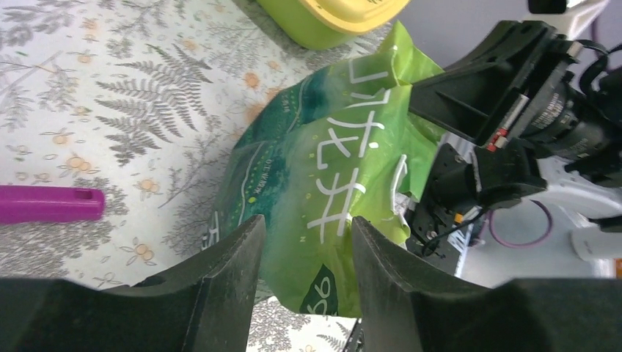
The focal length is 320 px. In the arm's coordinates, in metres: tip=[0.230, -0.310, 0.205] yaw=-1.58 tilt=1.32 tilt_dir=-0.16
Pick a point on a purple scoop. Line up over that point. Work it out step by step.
Purple scoop: pixel (31, 203)
Where the gripper would land: (283, 231)
Offset right in the image ≈ -0.142 m
Offset up in the image ≈ 0.033 m
Image right, in the arm's axes = (cos(yaw), sin(yaw)) = (cos(-1.58), sin(-1.58)) = (-0.009, -1.000)
Image up, in the arm's axes = (-sin(yaw), cos(yaw)) = (1.000, -0.009)
Move = offset right × image right + offset up × image up = -0.142 × (-0.009, -1.000) + 0.033 × (1.000, -0.009) = (0.034, 0.142) m
New position = tip + move = (0.230, -0.310) + (0.034, 0.142) = (0.264, -0.168) m
Distance to move = √(0.034² + 0.142²) = 0.146 m
Lined up before the move (within 0.02 m)? 0.146 ≥ 0.02, so no
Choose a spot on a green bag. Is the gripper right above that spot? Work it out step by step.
Green bag: pixel (333, 150)
Where the gripper would land: (283, 231)
Offset right in the image ≈ 0.021 m
Offset up in the image ≈ 0.046 m
Image right, in the arm's axes = (cos(yaw), sin(yaw)) = (cos(-1.58), sin(-1.58)) = (-0.009, -1.000)
Image up, in the arm's axes = (-sin(yaw), cos(yaw)) = (1.000, -0.009)
Move = offset right × image right + offset up × image up = 0.021 × (-0.009, -1.000) + 0.046 × (1.000, -0.009) = (0.046, -0.021) m
New position = tip + move = (0.230, -0.310) + (0.046, -0.021) = (0.276, -0.331) m
Distance to move = √(0.046² + (-0.021)²) = 0.051 m
Lined up (within 0.02 m)? 0.051 ≥ 0.02, so no
